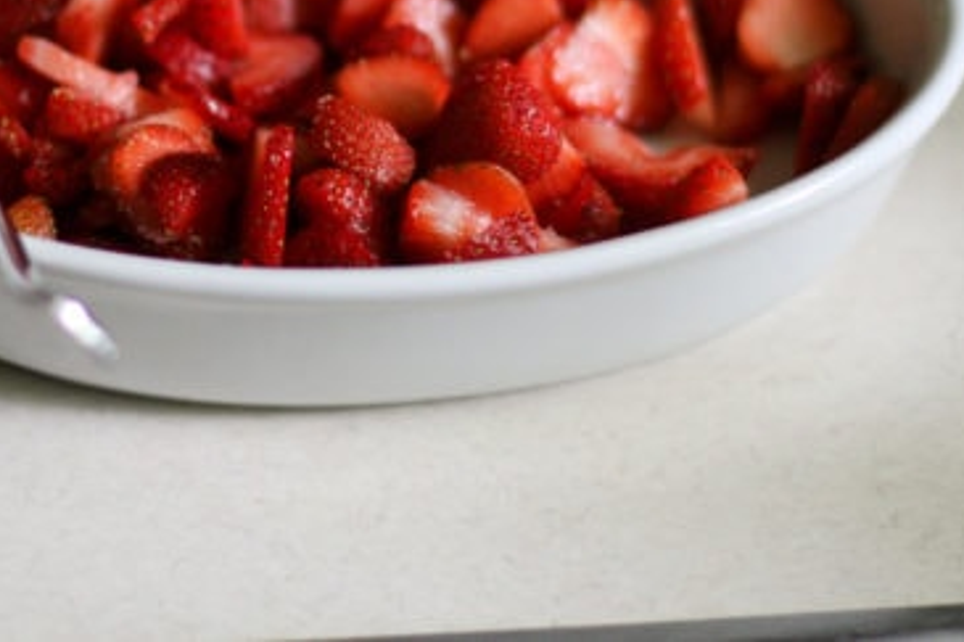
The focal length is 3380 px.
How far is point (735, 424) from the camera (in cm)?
72.0
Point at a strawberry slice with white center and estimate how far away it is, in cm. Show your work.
Pixel: (791, 19)
Edge pixels: (740, 17), (854, 22)
Size in pixels = √((854 - 740)² + (22 - 17)²) = 114 px
Real size ≈ 2.7 cm
Distance = focal length · real size / size in pixels = 3380 · 2.7 / 114 = 80.1 cm
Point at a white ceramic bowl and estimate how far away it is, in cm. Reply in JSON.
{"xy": [373, 307], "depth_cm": 67.8}
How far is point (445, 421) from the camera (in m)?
0.718
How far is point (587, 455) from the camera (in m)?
0.710
